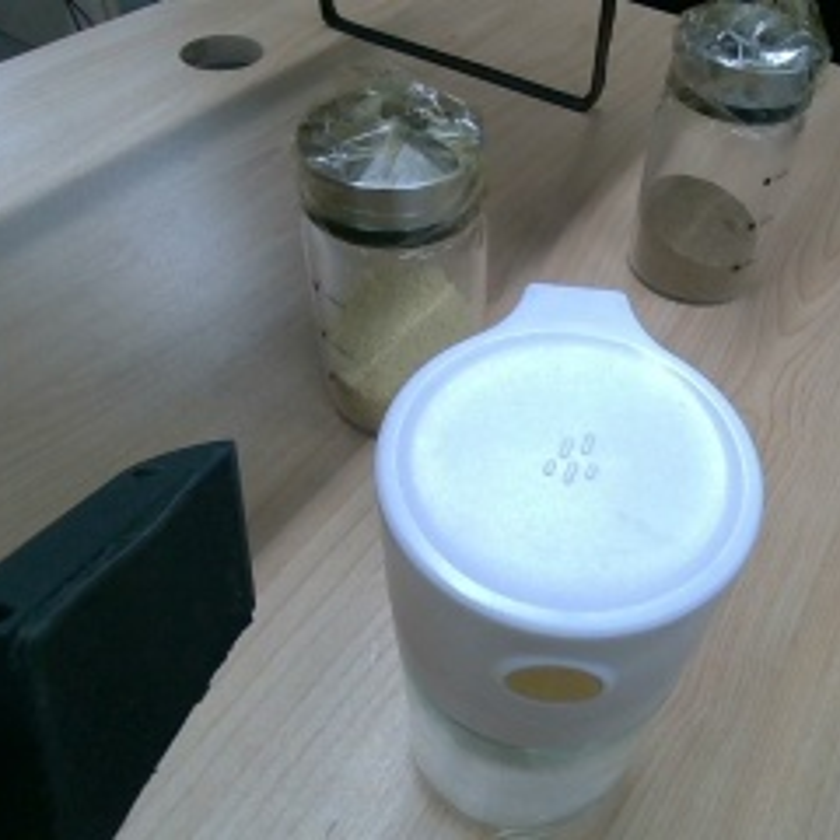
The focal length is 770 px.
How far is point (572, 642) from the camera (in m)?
0.15
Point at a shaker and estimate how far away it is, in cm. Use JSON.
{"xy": [565, 579], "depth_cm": 15.2}
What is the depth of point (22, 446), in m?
0.35
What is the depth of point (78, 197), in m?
0.48
